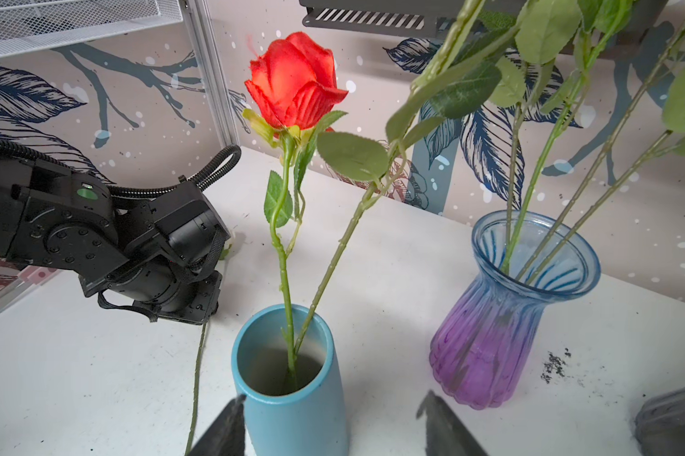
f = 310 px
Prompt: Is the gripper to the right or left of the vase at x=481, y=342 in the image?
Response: left

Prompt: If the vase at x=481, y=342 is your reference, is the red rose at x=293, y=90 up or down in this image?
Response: up

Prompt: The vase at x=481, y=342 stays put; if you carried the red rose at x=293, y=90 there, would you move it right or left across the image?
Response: right

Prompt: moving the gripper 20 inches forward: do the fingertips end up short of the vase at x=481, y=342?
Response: No.

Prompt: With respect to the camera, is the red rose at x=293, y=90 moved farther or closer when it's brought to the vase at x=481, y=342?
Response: farther

